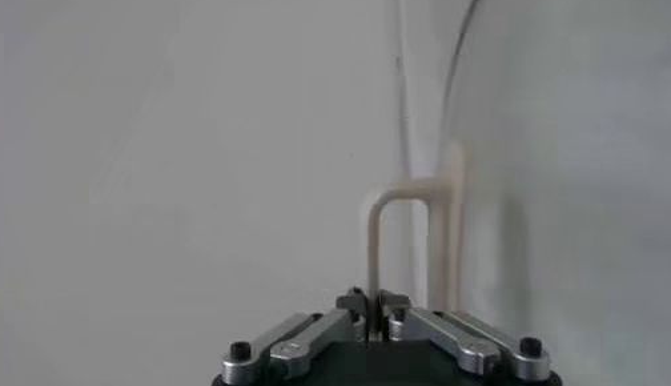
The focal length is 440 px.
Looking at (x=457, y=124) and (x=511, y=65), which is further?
(x=457, y=124)

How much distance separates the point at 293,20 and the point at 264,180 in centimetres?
19.2

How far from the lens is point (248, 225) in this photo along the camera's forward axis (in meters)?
0.56

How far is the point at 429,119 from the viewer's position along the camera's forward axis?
0.41 m

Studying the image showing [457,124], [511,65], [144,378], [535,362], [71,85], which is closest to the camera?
[535,362]

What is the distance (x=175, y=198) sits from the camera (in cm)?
55.2

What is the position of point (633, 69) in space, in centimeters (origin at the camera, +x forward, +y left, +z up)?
(13.8, -9.5, 3.9)

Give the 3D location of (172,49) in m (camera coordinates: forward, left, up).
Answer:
(0.514, 0.189, 0.166)

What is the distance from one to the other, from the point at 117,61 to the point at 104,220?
0.635 ft

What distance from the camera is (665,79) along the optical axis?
0.13 m

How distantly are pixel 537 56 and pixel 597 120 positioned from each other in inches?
1.97

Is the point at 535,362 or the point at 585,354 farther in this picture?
the point at 585,354

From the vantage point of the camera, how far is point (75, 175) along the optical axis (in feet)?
1.77

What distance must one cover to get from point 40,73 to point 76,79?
0.04 meters

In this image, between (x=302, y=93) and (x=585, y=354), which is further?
(x=302, y=93)

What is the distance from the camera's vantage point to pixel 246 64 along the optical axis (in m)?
0.52

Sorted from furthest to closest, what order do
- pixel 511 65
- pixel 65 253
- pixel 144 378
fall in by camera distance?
1. pixel 144 378
2. pixel 65 253
3. pixel 511 65

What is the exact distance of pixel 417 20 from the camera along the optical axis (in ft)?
1.38

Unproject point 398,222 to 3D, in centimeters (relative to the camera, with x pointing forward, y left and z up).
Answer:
(56.8, -8.2, -3.9)

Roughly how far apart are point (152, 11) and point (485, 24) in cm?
40.6

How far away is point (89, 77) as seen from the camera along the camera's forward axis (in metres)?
0.52

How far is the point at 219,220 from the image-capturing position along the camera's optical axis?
0.56 meters

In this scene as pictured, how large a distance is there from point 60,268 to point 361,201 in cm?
39.5
